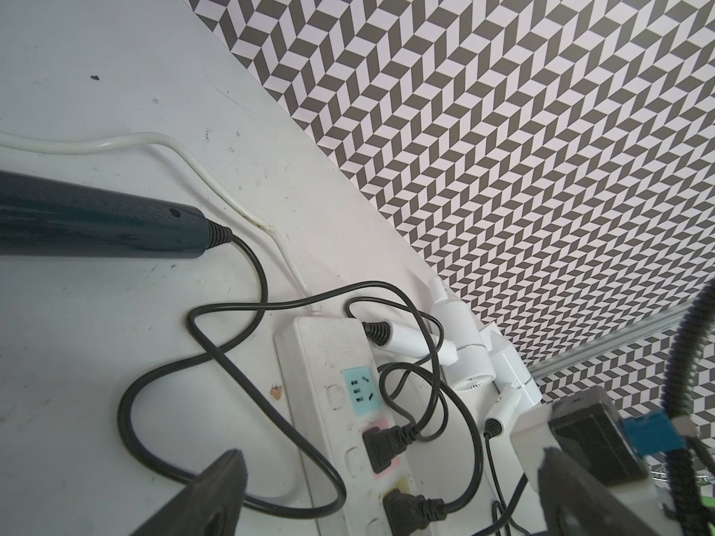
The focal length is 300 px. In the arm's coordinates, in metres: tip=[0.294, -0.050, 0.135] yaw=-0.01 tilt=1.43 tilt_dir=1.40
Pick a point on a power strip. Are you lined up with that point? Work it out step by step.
Power strip: pixel (328, 367)
Where the gripper would land if it went straight down: (189, 534)
Offset right in the picture: about 0.047 m
Offset up in the picture: about 0.100 m
Picture right, in the arm's axes = (cos(yaw), sin(yaw)) = (cos(-0.01), sin(-0.01)) = (1.000, -0.010)
Picture up, in the arm's axes = (-sin(yaw), cos(yaw)) = (0.010, 1.000)
Move = offset right * picture right + offset up * picture up = 0.047 * (1.000, -0.010) + 0.100 * (0.010, 1.000) = (0.048, 0.100) m
Target = tip + move = (0.294, -0.050) + (0.048, 0.100) = (0.342, 0.050) m
Distance to move = sqrt(0.048^2 + 0.100^2) = 0.111 m
Lined up (within 0.02 m)? 0.111 >= 0.02, so no
